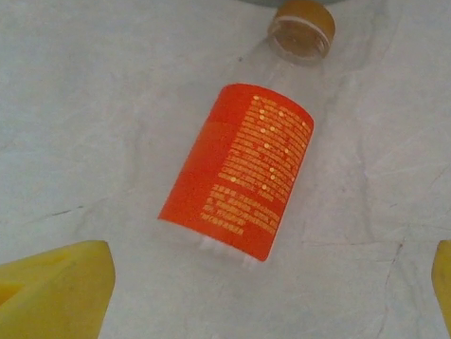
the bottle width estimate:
5.2 centimetres
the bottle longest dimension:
15.7 centimetres
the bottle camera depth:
16.7 centimetres
